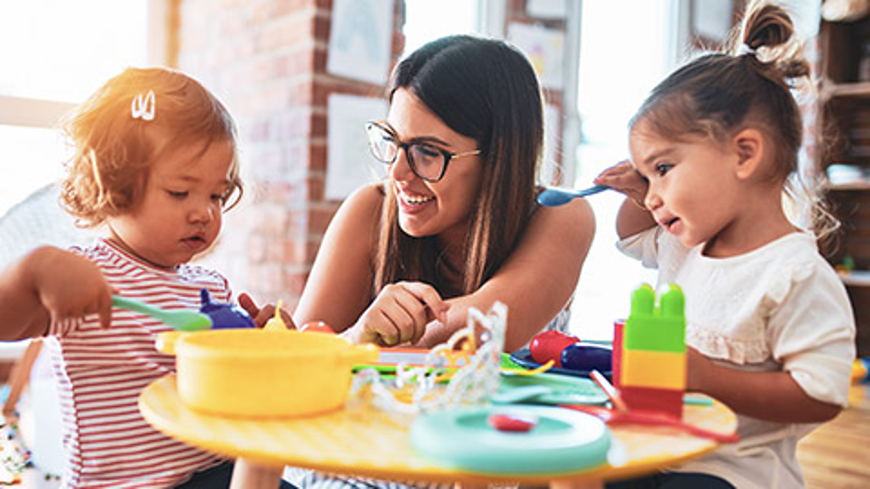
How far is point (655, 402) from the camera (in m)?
0.58
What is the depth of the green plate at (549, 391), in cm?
66.4
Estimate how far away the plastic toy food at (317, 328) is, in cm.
78.0
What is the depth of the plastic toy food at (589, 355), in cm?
80.1
